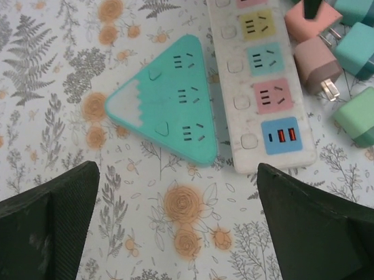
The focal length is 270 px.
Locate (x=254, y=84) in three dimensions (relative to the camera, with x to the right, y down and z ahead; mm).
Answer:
(70, -58, 280)

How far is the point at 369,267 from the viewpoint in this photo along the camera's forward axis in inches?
2.53

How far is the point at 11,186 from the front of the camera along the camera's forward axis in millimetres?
358

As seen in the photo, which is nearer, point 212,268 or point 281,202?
point 281,202

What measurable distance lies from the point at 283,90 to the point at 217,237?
0.554ft

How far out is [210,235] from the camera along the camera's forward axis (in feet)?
0.956

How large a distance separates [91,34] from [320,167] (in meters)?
0.344

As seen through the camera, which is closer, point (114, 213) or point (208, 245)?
point (208, 245)

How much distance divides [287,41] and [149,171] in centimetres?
21.1

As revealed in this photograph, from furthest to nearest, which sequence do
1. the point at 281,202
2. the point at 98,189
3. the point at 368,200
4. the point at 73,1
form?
the point at 73,1 > the point at 98,189 > the point at 368,200 > the point at 281,202

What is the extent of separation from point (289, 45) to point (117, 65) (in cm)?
21.4

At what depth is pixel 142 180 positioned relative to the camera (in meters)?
0.319

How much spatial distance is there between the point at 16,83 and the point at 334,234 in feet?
1.475

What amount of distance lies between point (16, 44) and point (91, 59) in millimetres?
147

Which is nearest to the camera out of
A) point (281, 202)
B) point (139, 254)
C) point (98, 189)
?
point (281, 202)

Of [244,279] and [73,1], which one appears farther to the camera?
[73,1]

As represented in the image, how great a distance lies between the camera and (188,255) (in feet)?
0.960

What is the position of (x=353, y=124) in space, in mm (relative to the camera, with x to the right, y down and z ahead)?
(159, -15, 259)

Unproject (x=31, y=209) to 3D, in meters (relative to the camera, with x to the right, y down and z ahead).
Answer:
(-0.049, 0.022, 0.082)

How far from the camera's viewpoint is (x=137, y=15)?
14.31 inches

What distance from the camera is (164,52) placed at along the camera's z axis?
0.993 ft

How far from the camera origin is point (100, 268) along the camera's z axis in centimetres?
31.1

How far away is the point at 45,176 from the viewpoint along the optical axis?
1.145ft
